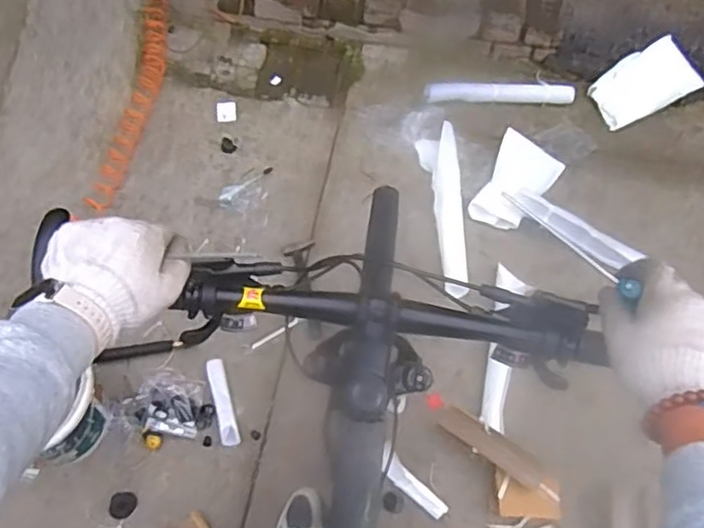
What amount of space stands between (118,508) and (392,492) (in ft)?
2.01

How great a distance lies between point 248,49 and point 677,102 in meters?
1.34

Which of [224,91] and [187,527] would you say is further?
[224,91]

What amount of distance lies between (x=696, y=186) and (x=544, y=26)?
670 mm

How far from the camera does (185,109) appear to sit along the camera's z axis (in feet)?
6.56

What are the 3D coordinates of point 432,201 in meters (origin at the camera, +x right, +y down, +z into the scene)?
(0.226, -0.176, 1.890)

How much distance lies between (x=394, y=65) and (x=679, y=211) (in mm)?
943

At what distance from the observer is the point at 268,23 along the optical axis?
7.004 feet

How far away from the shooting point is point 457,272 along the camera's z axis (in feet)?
5.74

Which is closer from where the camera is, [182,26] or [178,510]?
[178,510]

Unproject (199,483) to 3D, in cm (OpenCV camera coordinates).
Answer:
(-35.0, 50.3, 151.9)

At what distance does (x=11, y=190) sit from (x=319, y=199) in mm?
867

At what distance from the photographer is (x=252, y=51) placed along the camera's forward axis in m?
2.12

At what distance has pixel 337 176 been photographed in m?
1.93

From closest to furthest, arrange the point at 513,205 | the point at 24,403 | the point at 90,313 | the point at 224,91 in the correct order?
the point at 24,403 → the point at 90,313 → the point at 513,205 → the point at 224,91

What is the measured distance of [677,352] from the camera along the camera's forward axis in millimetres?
550

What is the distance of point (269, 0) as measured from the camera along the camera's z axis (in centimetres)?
211.4

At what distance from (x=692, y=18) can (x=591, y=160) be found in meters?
0.57

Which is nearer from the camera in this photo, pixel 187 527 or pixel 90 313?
pixel 90 313

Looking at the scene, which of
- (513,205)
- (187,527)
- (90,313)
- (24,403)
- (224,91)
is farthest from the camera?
(224,91)

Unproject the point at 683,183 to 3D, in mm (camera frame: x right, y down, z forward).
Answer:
(947, -231, 1959)

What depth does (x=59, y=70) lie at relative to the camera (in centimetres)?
196.2

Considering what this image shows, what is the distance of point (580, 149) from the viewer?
6.619 ft
